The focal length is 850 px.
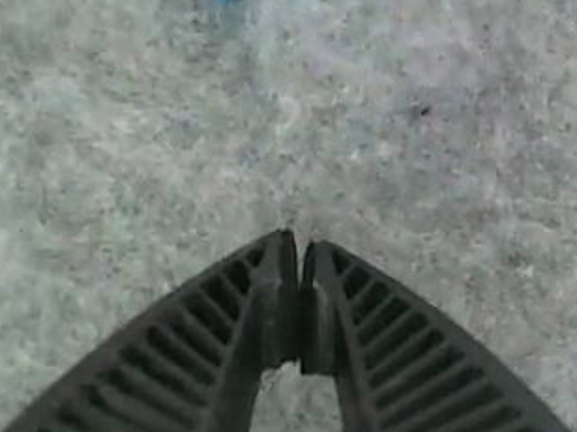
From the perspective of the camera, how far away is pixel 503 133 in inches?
6.75

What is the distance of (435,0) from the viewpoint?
0.554 ft

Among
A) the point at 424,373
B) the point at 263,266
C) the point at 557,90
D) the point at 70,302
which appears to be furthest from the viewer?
the point at 557,90

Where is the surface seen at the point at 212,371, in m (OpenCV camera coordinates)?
(-0.009, 0.019, 0.106)

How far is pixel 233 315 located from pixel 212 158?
1.73 inches

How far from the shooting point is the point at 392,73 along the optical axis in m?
0.166

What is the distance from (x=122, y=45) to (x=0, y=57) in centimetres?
2.1

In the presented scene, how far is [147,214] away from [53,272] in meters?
0.018

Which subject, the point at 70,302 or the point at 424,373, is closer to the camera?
the point at 424,373

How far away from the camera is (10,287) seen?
0.149m

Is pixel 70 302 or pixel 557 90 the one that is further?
pixel 557 90

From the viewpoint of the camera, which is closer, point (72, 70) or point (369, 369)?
point (369, 369)

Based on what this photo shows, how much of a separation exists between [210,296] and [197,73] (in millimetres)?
51

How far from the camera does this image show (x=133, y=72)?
15.5cm

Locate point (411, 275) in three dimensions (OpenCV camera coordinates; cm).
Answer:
(2.4, 1.2, 16.6)

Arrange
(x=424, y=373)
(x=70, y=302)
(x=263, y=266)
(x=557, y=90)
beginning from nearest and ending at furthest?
(x=424, y=373) < (x=263, y=266) < (x=70, y=302) < (x=557, y=90)

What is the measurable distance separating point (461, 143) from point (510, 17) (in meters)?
0.029

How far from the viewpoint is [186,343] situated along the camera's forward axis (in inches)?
4.48

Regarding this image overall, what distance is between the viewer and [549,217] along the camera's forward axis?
17.3 centimetres

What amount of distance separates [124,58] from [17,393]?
60 mm

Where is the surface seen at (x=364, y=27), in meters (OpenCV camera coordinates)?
(0.015, -0.037, 0.165)

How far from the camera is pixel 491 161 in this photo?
17.1 centimetres

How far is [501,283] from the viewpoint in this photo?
0.170 metres
